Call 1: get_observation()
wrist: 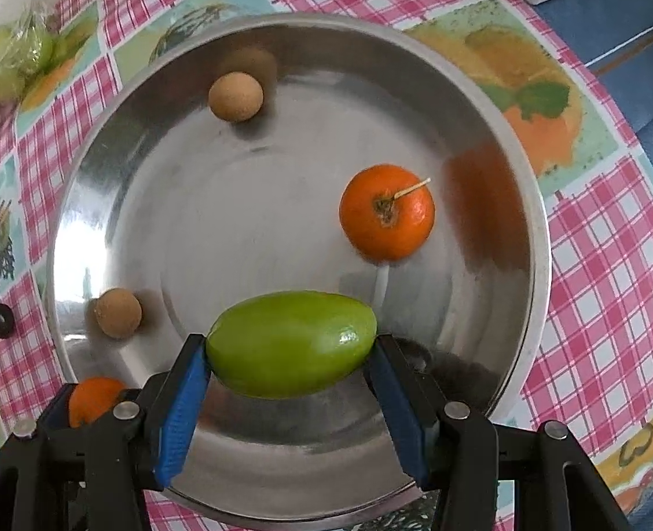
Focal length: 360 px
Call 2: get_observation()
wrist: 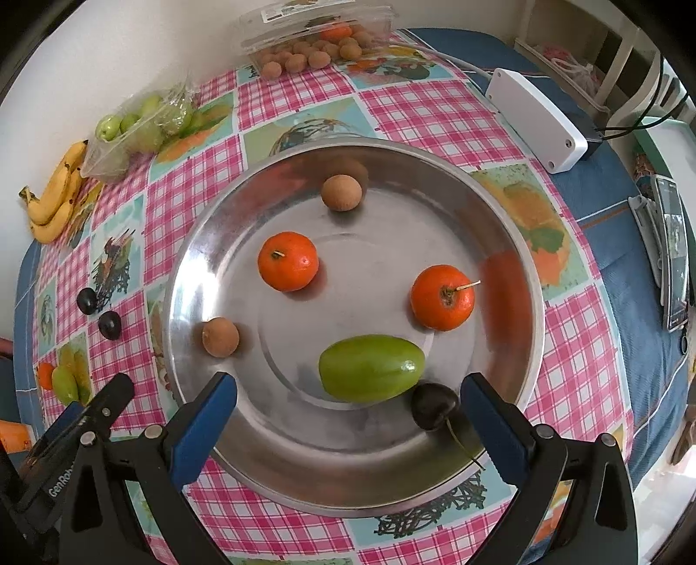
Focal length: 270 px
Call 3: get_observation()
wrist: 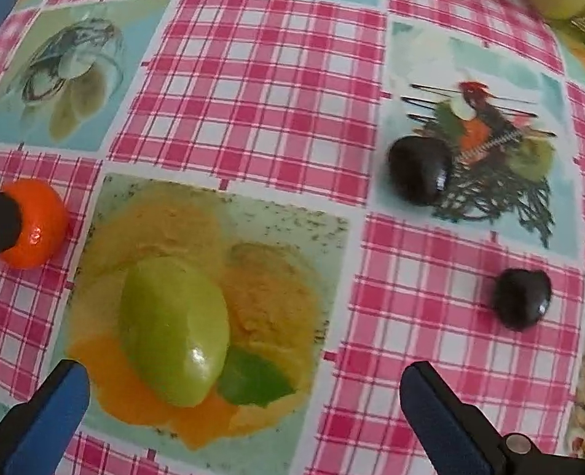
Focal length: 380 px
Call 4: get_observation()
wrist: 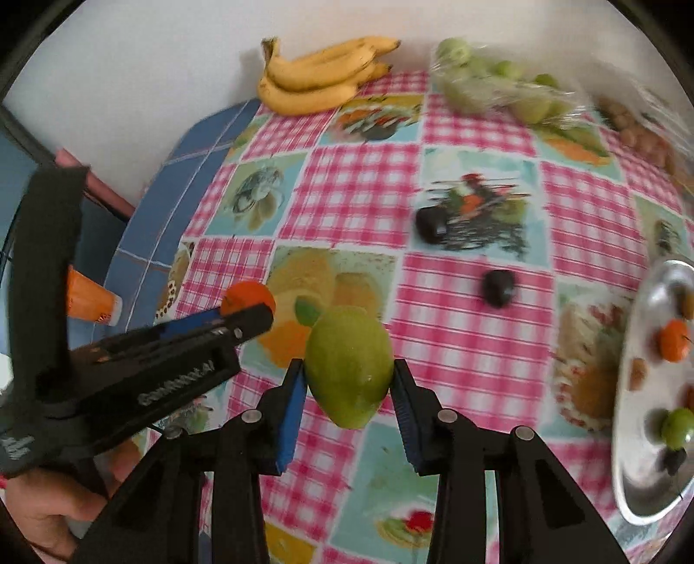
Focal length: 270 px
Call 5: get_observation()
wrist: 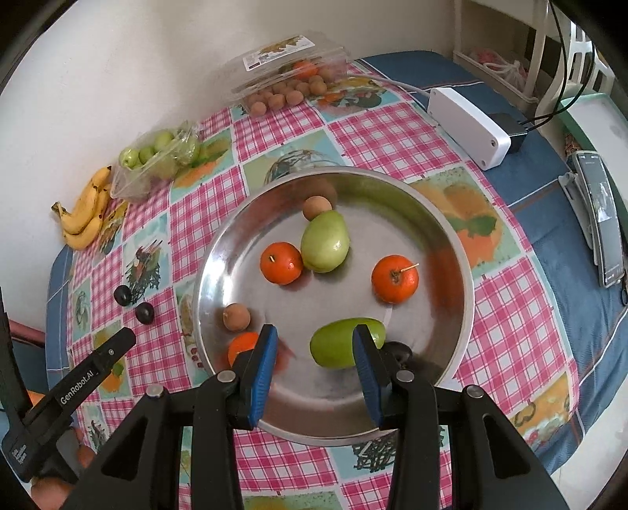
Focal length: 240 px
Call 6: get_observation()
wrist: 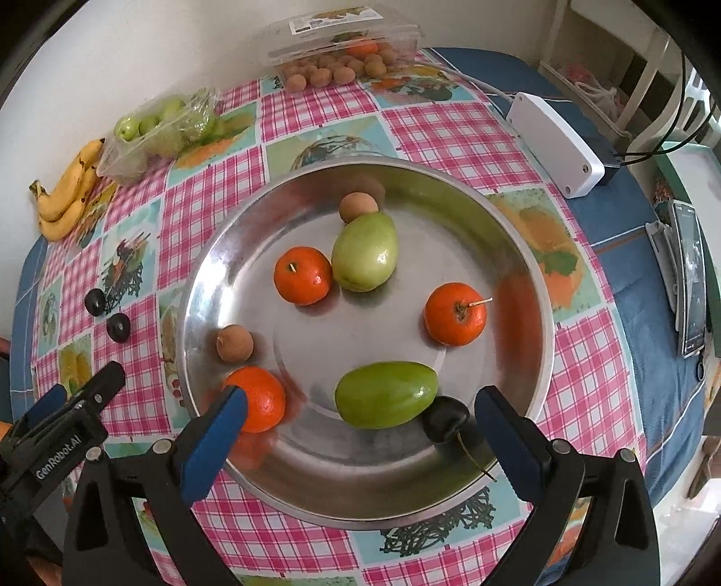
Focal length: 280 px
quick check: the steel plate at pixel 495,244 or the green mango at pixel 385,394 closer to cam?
The green mango

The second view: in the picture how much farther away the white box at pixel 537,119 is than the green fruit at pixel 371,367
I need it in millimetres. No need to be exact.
24mm

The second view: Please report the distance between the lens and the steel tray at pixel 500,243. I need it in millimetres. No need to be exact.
140mm

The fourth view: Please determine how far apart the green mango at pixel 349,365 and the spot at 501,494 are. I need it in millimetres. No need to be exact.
74mm

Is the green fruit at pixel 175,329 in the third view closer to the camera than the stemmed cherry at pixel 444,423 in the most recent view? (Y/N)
Y

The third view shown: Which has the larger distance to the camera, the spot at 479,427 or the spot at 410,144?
The spot at 410,144

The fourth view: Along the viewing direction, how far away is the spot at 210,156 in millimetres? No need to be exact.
373mm

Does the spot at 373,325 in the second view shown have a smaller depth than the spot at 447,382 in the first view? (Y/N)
N

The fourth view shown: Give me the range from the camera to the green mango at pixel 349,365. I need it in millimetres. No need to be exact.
101mm

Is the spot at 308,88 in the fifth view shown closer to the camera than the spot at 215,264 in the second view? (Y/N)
N

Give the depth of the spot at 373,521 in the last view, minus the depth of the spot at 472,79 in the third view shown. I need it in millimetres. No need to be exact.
-63mm

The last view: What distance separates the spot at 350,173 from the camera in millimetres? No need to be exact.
180mm

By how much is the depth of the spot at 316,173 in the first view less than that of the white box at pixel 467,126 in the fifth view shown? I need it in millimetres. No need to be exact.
30mm

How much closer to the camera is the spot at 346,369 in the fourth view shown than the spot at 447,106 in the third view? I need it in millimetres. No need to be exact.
73mm

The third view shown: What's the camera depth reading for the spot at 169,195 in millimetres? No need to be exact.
160mm

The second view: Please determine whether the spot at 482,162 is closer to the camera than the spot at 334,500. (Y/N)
N

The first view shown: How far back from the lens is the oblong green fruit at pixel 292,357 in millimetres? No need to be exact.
106mm

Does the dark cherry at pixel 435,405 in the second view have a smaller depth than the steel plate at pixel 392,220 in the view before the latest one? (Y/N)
Y

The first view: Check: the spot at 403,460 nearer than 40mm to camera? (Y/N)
N

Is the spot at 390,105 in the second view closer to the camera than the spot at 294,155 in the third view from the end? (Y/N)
Y

